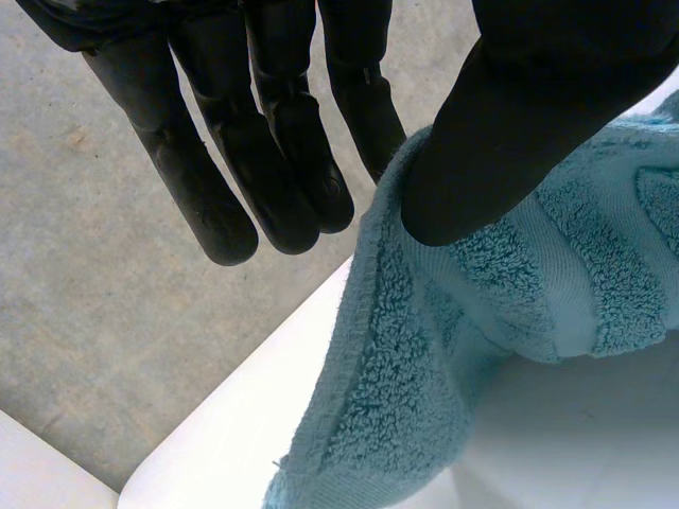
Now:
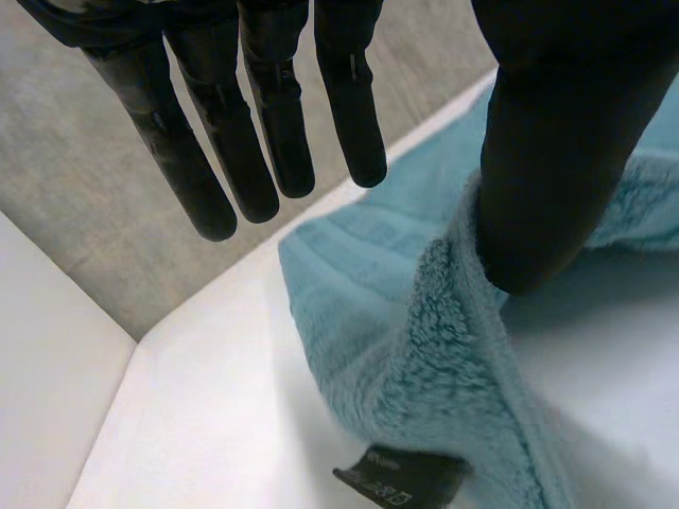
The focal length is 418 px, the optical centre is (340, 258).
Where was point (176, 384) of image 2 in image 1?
out of view
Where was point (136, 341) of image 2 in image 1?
[117, 493]
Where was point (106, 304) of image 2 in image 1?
[82, 458]
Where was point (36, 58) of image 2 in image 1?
[4, 235]
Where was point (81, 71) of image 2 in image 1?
[48, 240]
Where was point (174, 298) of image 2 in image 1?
[152, 438]
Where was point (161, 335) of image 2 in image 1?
[145, 484]
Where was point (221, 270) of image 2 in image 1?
[197, 402]
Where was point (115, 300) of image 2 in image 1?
[91, 452]
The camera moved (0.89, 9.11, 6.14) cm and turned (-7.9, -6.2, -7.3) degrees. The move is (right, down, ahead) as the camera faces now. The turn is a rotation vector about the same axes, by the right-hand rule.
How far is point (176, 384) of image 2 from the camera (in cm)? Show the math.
Match in image 1: out of view, so can't triangulate
Depth ≈ 40.2 cm
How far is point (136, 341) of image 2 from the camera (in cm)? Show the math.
Match in image 1: (117, 493)
Lens distortion: small
With the camera's turn undone = (117, 493) rotated by (7.9, 6.2, 7.3) degrees = (162, 389)
Parallax in y = 389 - 341 = 48 px
Pixels from centre = 389 - 258 = 131 px
Depth = (focal length * move down - pixels from centre * move ahead) / parallax = (418 * 9.11 - 131 * 6.14) / 48 = (3807.98 - 804.34) / 48 = 3003.64 / 48 = 62.6 cm
